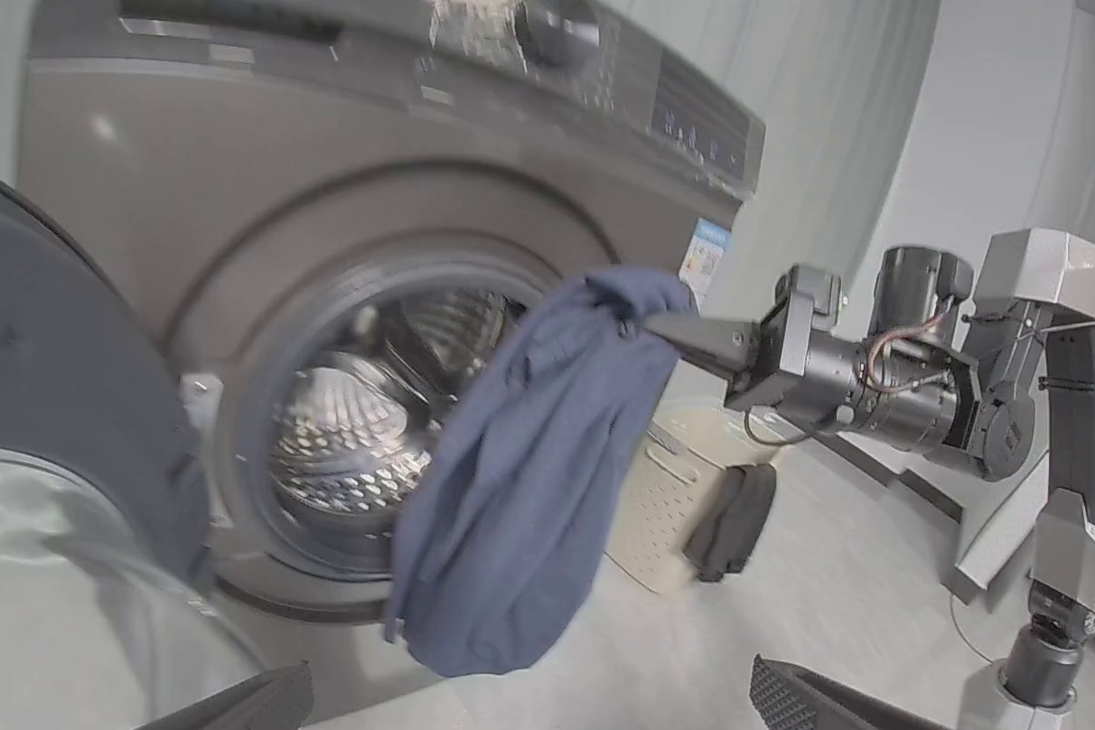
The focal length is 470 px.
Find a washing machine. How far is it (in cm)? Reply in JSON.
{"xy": [326, 128], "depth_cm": 22.3}
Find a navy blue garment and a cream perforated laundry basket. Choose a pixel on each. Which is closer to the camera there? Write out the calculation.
Navy blue garment: pixel (500, 533), depth ≈ 28.3 cm
Cream perforated laundry basket: pixel (681, 461), depth ≈ 86.1 cm
Comparison: 28.3 < 86.1
Closer to the camera: navy blue garment
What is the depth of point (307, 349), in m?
0.294
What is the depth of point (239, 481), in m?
0.316
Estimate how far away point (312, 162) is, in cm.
23.0
